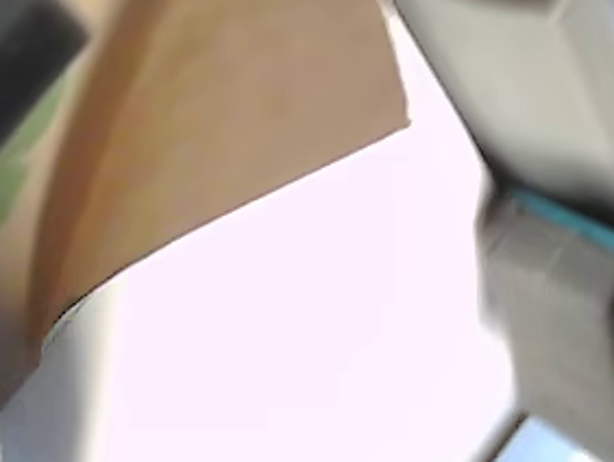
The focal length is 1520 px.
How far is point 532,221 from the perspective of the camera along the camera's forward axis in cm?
15.2

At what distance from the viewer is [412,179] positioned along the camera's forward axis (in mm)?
144

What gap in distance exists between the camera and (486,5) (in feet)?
0.386

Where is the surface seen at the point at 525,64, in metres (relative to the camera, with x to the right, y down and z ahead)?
(0.019, -0.014, 0.126)

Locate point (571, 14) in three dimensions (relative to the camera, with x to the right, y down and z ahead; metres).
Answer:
(0.021, -0.017, 0.116)

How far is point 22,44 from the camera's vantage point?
74mm

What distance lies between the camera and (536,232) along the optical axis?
15.0 centimetres

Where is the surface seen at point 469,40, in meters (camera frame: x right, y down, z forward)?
(0.014, -0.016, 0.127)

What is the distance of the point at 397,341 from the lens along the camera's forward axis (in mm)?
160

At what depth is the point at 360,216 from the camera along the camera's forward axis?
0.461ft

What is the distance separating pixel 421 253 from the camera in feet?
0.502

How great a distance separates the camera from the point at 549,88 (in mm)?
129
